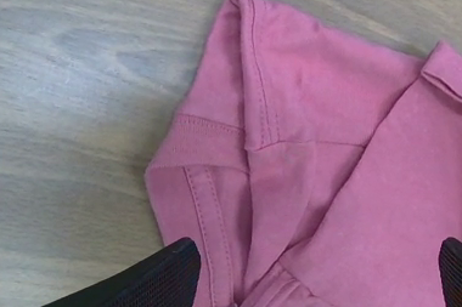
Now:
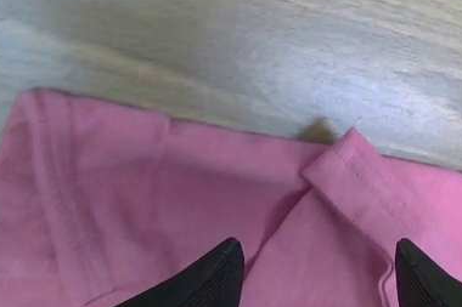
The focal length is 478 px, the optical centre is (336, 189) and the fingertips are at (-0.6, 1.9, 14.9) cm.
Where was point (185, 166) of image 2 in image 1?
[332, 53]
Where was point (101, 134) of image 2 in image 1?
[281, 22]
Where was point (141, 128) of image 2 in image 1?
[305, 22]
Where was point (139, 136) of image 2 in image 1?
[304, 27]
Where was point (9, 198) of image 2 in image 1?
[215, 64]
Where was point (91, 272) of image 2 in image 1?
[266, 123]
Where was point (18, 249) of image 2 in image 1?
[219, 100]
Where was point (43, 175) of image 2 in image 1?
[244, 45]
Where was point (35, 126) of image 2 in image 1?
[245, 9]
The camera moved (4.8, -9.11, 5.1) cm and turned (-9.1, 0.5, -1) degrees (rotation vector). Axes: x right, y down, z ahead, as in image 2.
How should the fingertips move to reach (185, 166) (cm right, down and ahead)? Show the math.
Same point in image 1: (332, 53)
Lens distortion: small
Without the rotation = (332, 53) rotated by (9.1, -0.5, 1) degrees = (331, -34)
Shift in y = -34 - 166 = -200 px
Pixels from centre = -34 - 189 = -223 px
Depth = (focal length * move down - pixels from centre * move ahead) / shift = (478 * (-9.11) - (-223) * 5.1) / (-200) = (-4354.58 - (-1137.3)) / (-200) = -3217.28 / (-200) = 16.1 cm
Right of the camera = (x - centre x) * depth / focal length = (185 - 336) * 16.1 / 478 = -5.1 cm
Down from the camera = (y - centre y) * depth / focal length = (166 - 189) * 16.1 / 478 = -0.8 cm
Offset = (right, down, depth) - fingertips = (-5.1, -0.8, 16.1) - (-0.6, 1.9, 14.9) = (-4.5, -2.7, 1.2) cm
Is that point where the fingertips would close? no
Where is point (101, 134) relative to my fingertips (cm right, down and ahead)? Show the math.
Same point in image 1: (281, 22)
Lens distortion: small
Without the rotation = (281, 22) rotated by (9.1, -0.5, 1) degrees = (276, -70)
Shift in y = -70 - 134 = -204 px
Pixels from centre = -70 - 189 = -259 px
Depth = (focal length * move down - pixels from centre * move ahead) / shift = (478 * (-9.11) - (-259) * 5.1) / (-204) = (-4354.58 - (-1320.9)) / (-204) = -3033.68 / (-204) = 14.9 cm
Right of the camera = (x - centre x) * depth / focal length = (101 - 336) * 14.9 / 478 = -7.3 cm
Down from the camera = (y - centre y) * depth / focal length = (134 - 189) * 14.9 / 478 = -1.7 cm
Offset = (right, down, depth) - fingertips = (-7.3, -1.7, 14.9) - (-0.6, 1.9, 14.9) = (-6.7, -3.6, 0.0) cm
Is that point where the fingertips would close? no
